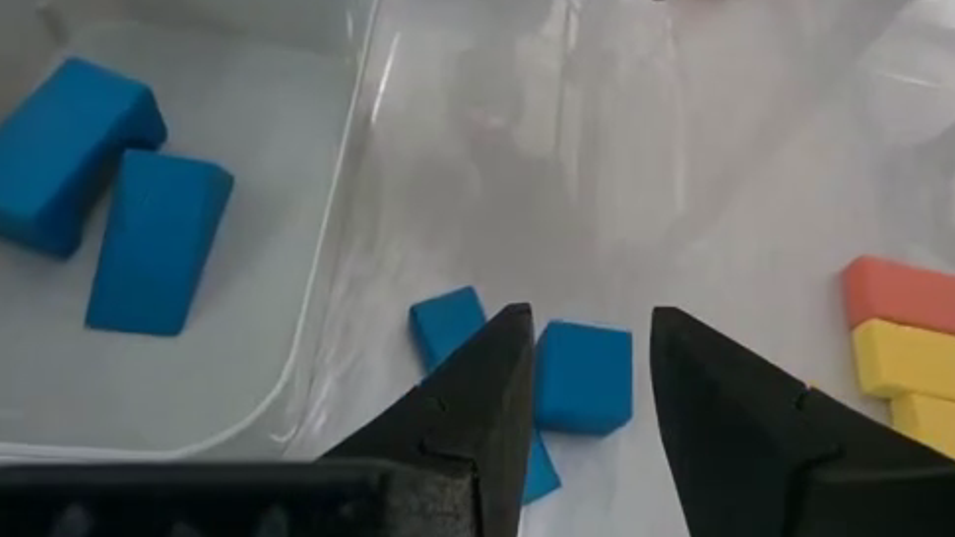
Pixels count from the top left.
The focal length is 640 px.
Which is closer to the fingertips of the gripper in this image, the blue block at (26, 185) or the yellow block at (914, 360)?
The blue block
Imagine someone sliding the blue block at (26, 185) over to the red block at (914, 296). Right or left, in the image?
Right
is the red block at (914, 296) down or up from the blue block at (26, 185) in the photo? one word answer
Down
